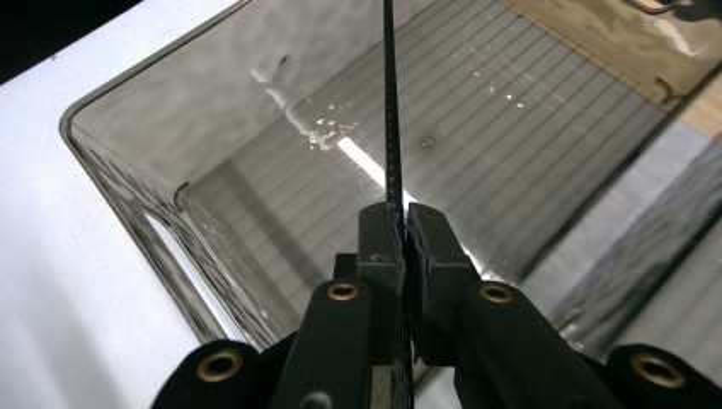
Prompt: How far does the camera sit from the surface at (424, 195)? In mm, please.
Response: Depth: 201 mm.

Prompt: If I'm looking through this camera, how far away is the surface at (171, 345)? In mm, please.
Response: Around 183 mm.

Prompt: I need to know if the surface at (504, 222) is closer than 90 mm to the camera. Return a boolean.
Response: false

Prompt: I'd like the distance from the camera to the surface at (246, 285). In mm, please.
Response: Maybe 190 mm.

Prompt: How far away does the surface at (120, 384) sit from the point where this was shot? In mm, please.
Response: Close to 178 mm.

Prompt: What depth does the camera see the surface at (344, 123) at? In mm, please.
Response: About 220 mm from the camera.

